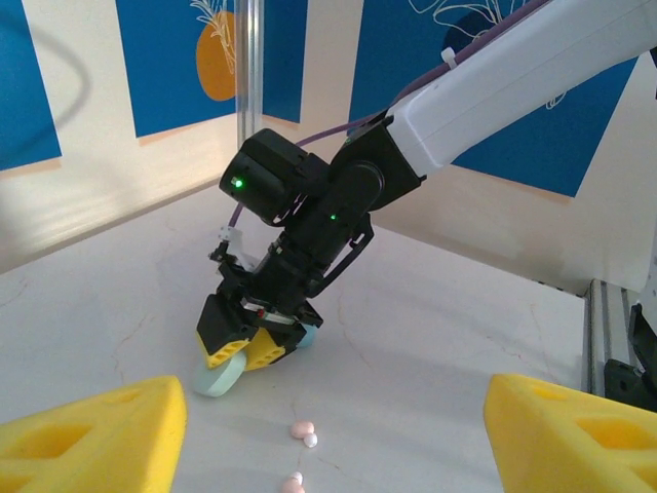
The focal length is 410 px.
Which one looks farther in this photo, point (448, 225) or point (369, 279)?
point (448, 225)

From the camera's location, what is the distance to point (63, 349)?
44.0 centimetres

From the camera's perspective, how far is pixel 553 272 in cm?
70.7

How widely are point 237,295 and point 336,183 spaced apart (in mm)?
133

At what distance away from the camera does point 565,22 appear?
0.24 metres

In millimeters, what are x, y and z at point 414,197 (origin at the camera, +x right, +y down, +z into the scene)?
(165, -93, 783)

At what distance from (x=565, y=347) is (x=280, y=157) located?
1.455 ft

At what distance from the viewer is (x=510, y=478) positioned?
0.08m

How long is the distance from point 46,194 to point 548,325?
73.7 cm

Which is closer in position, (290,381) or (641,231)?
(290,381)

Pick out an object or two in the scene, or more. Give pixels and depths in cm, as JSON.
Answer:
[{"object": "mint case", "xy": [218, 378], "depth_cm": 39.1}]

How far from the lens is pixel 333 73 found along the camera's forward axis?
2.500ft

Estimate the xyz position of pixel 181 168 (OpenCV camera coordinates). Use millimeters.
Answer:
(-288, -150, 782)

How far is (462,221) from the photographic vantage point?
753 mm

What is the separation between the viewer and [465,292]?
23.76 inches

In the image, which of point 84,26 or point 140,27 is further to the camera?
point 140,27

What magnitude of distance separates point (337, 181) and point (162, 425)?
25.9 centimetres

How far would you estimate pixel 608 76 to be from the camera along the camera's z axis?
559 mm
